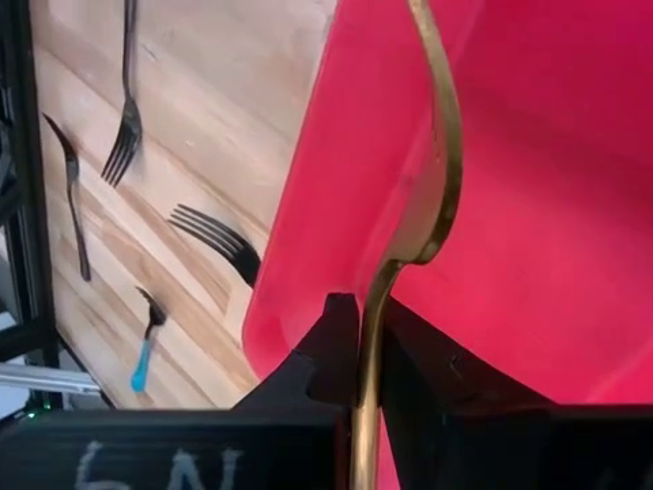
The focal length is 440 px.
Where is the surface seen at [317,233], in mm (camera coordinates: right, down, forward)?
(-3, -4, 172)

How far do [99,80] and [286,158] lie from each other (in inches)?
7.62

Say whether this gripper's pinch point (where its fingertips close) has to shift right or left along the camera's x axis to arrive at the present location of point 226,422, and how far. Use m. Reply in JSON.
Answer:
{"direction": "left", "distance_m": 0.020}

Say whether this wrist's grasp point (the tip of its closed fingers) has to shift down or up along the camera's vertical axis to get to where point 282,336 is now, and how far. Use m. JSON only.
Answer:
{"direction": "down", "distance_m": 0.022}

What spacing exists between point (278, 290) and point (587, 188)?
117 millimetres

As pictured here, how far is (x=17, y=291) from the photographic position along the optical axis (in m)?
0.566

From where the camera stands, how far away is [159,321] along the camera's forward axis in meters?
0.384

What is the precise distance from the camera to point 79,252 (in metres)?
0.453

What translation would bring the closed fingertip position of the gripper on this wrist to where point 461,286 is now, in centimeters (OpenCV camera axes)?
(4.6, 0.0, 7.9)

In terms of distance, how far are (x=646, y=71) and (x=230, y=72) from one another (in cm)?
18.8

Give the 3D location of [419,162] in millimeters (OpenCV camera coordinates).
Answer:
(39, -34, 185)

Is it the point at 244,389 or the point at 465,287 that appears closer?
the point at 465,287

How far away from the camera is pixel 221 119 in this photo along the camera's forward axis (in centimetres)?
25.5

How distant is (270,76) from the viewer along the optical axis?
0.730ft

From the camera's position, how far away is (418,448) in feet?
0.241

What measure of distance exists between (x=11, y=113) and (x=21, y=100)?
0.016 m

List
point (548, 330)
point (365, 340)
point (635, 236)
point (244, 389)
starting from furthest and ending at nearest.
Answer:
point (244, 389), point (548, 330), point (635, 236), point (365, 340)

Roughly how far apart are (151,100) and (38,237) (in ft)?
0.996

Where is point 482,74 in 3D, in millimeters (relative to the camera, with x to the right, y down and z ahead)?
(56, -61, 157)

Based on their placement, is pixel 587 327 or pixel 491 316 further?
pixel 491 316

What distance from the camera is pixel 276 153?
23.5 cm

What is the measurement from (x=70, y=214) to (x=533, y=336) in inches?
17.26

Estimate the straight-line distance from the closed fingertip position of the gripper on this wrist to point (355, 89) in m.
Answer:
0.070

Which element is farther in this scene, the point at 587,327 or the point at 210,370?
the point at 210,370

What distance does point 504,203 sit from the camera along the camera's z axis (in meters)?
0.166

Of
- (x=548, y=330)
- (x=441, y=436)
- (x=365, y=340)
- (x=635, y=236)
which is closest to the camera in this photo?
(x=441, y=436)

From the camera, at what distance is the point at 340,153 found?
5.88 inches
